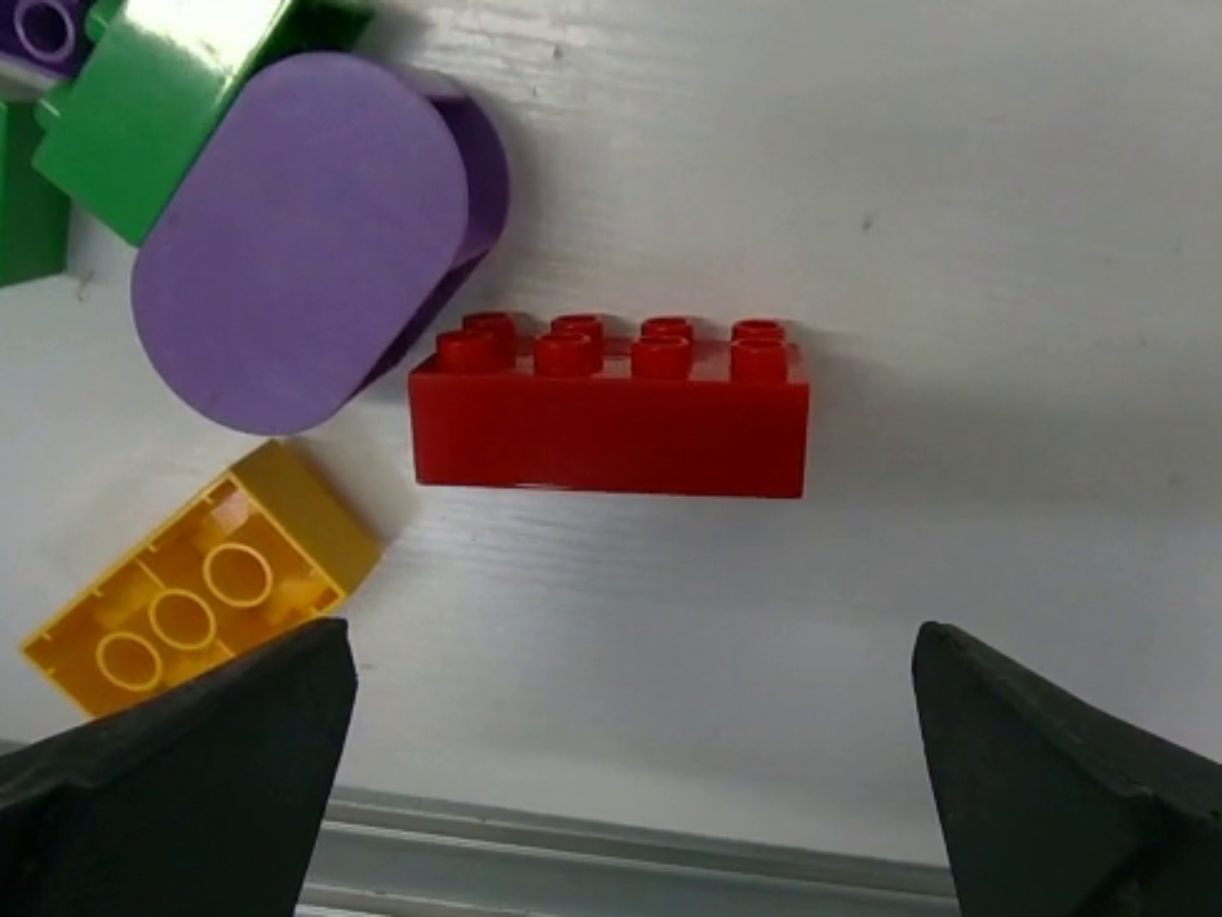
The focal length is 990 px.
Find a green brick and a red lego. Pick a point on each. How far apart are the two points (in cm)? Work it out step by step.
Green brick: at (181, 38), depth ~ 13.8 cm
Red lego: at (659, 412), depth ~ 15.5 cm
Offset in the image plane ~ 8.5 cm
Depth offset = 15.5 - 13.8 = 1.7 cm
Distance = sqrt(offset in the image plane**2 + depth offset**2) = sqrt(8.5**2 + 1.7**2) = 8.7 cm
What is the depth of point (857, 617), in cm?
20.0
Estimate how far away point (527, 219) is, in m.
0.17
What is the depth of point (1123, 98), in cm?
16.1
